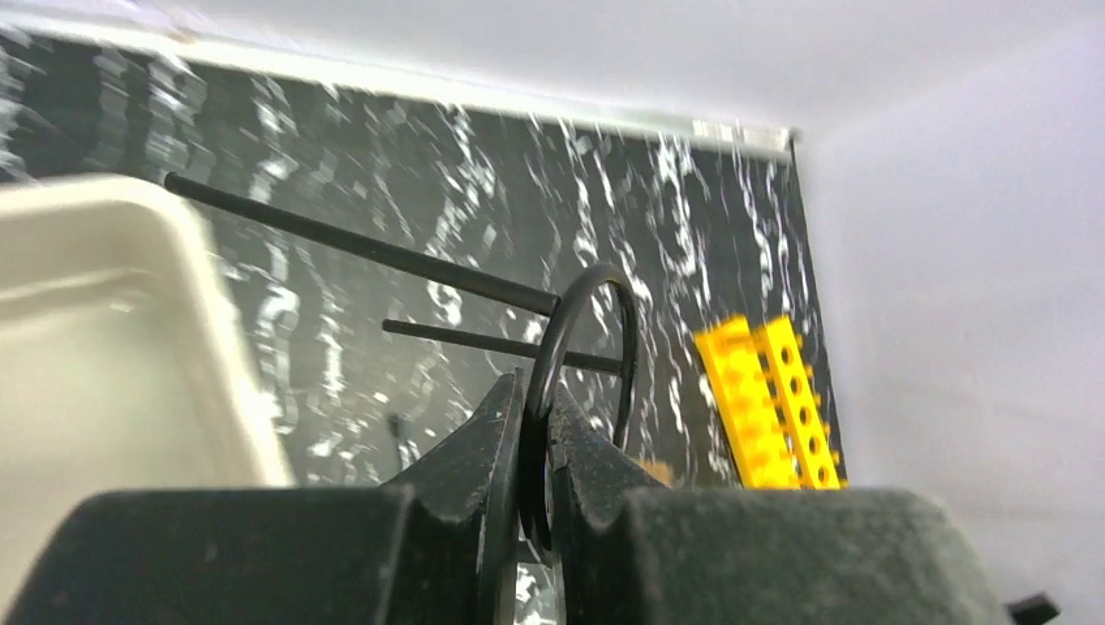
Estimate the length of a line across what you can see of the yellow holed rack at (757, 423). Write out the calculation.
Actual size ≈ 10.1 cm
Edge pixels: (724, 424), (814, 394)
Size in pixels = √((814 − 724)² + (424 − 394)²) = 95 px
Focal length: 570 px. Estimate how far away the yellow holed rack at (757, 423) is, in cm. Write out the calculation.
Distance from the camera = focal length × actual size ÷ size in pixels = 570 × 10.1 ÷ 95 = 60.6 cm
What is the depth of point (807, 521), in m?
0.032
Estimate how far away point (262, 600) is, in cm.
2.9
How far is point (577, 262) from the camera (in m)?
0.556
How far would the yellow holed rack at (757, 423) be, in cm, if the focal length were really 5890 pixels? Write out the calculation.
Distance from the camera = focal length × actual size ÷ size in pixels = 5890 × 10.1 ÷ 95 = 626.2 cm
